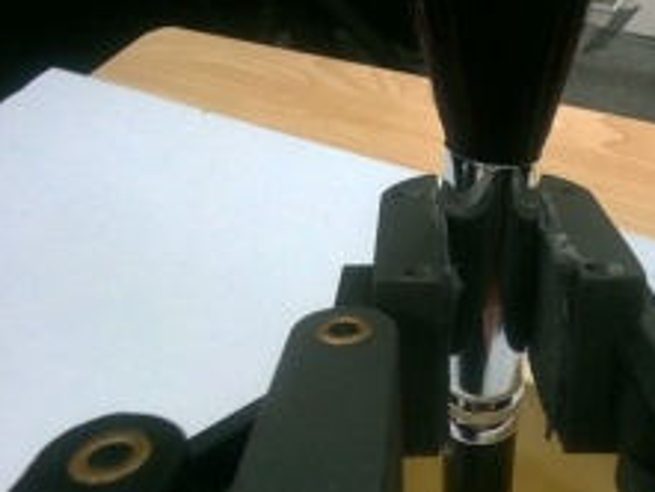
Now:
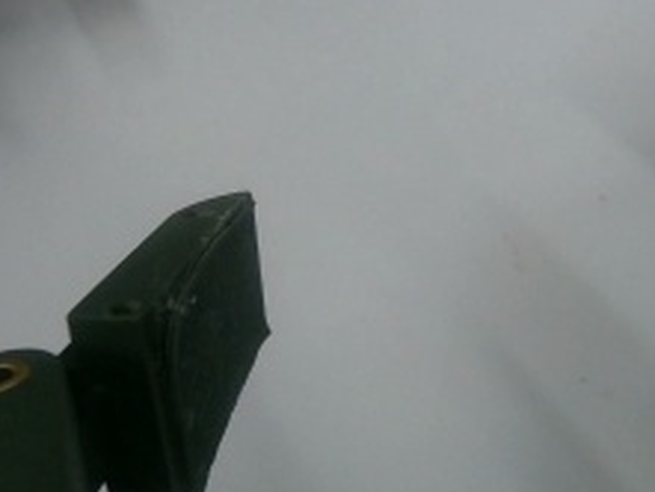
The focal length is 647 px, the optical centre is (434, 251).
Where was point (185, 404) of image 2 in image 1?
on the gripper
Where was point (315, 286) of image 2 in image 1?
out of view
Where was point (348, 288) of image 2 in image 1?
out of view
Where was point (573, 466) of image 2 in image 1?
out of view
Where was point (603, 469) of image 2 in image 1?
out of view
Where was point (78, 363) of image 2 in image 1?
on the gripper
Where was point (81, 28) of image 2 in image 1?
out of view
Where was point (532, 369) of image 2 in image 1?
out of view
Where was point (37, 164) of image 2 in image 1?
out of view
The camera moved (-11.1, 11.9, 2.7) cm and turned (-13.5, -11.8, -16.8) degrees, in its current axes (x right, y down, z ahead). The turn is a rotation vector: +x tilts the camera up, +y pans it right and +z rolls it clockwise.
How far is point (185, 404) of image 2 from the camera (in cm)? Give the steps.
Match in image 1: it moves with the camera, so can't triangulate
Estimated depth ≈ 7.4 cm
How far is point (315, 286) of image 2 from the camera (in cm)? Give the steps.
Match in image 1: out of view, so can't triangulate
Estimated depth ≈ 20.7 cm
